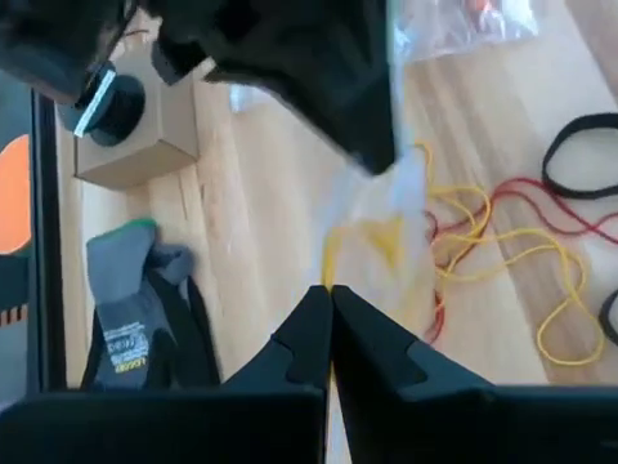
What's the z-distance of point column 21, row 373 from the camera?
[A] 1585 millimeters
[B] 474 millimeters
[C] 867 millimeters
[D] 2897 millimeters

A

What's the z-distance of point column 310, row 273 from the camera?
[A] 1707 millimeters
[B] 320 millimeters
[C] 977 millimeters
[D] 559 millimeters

B

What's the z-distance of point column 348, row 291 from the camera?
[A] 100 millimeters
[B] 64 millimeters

A

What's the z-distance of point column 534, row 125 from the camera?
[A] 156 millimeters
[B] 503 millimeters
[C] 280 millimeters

C

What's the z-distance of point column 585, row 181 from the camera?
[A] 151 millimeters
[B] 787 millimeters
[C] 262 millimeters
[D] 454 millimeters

C

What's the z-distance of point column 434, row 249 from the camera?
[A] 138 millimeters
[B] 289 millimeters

B

